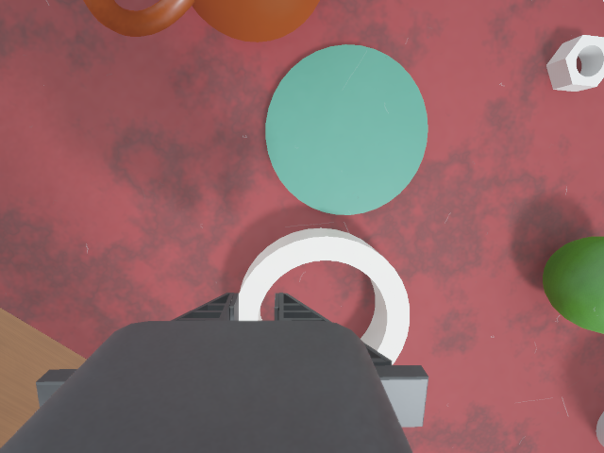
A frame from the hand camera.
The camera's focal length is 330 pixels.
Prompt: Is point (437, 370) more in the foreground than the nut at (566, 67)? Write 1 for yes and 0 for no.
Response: 0

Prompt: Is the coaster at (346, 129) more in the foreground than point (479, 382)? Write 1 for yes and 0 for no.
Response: 1

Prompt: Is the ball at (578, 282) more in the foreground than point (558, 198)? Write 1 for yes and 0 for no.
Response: 1

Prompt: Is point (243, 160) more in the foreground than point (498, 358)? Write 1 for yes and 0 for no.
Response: 1

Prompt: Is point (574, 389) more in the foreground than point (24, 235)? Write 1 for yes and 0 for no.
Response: 0

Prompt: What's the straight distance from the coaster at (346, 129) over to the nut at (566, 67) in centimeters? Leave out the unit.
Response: 12.7

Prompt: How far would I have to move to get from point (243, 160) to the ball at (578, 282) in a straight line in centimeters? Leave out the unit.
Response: 20.0

